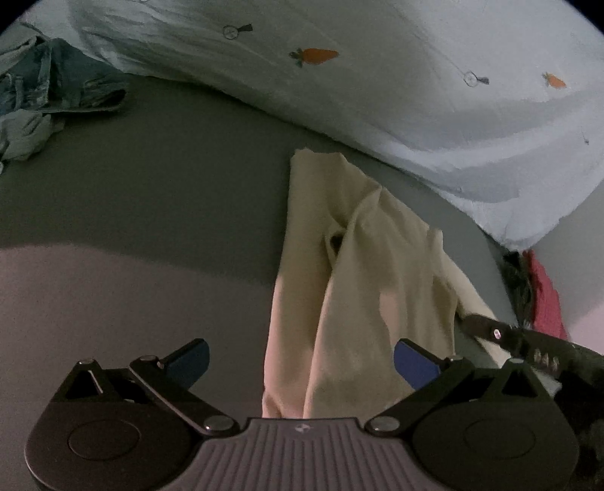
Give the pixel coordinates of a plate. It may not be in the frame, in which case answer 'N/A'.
N/A
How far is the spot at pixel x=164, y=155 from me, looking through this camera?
30.0 centimetres or so.
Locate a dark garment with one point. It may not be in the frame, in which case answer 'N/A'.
x=518, y=284
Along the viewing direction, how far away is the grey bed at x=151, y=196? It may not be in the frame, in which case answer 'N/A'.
Roughly 26.0 centimetres from the viewpoint.
